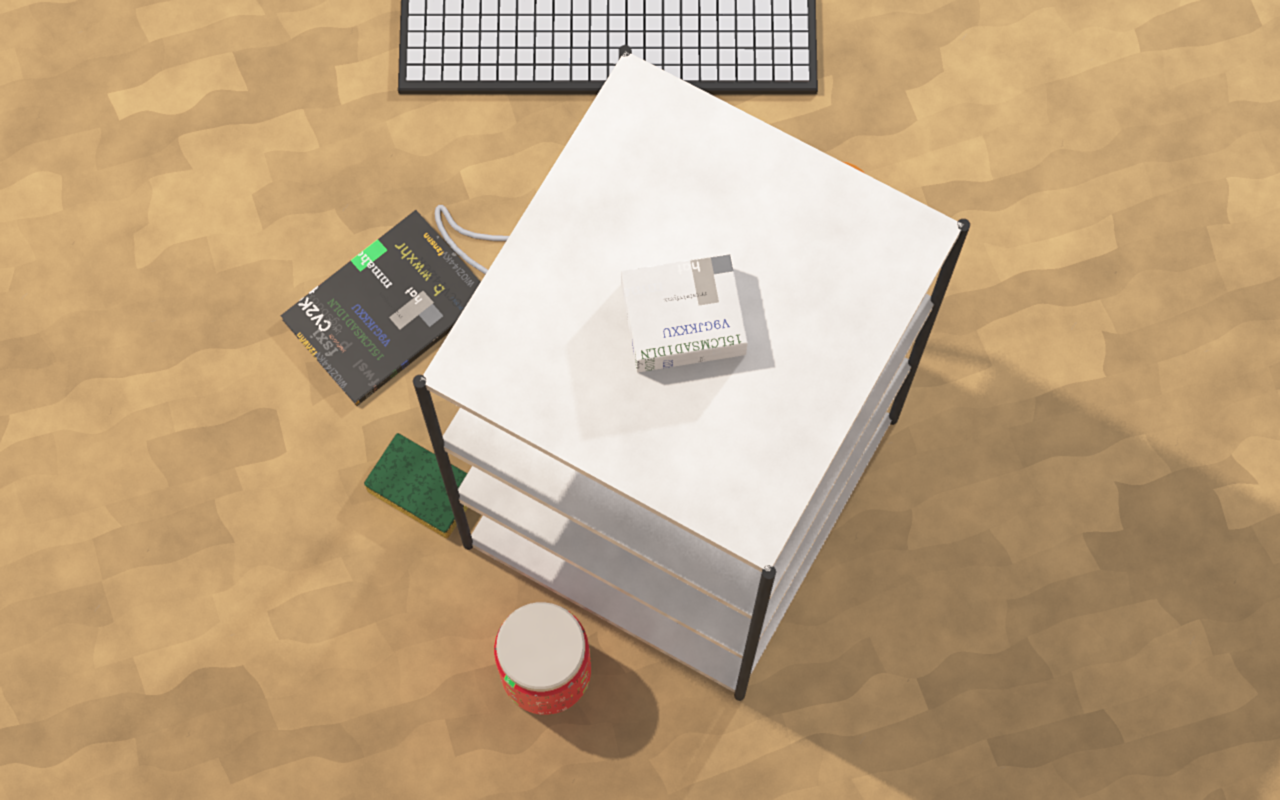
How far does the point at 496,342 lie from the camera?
175.4cm

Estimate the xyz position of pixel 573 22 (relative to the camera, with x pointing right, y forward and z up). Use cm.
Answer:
(-6.9, 239.3, 39.3)

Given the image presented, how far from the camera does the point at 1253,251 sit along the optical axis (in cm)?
233.6

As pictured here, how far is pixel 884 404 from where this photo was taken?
2096 millimetres

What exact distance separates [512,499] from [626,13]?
602 millimetres

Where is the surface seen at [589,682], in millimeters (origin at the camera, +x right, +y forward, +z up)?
(-48, 2204, -271)

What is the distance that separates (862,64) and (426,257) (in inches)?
19.63

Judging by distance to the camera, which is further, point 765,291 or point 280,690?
point 280,690

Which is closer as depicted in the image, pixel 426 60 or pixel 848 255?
pixel 848 255

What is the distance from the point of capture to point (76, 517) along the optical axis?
88.69 inches

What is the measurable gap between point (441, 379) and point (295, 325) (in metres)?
0.587

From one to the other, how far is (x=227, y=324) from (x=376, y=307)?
0.152m

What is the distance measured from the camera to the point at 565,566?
7.299ft

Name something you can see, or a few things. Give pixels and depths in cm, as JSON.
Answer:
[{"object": "jar", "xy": [543, 658], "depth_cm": 208.5}, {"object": "box", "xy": [683, 313], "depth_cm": 173.1}]

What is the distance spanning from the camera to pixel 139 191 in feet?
7.726

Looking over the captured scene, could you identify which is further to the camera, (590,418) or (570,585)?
(570,585)

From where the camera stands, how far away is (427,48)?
238.7 cm

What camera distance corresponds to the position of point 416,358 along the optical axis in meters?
2.300
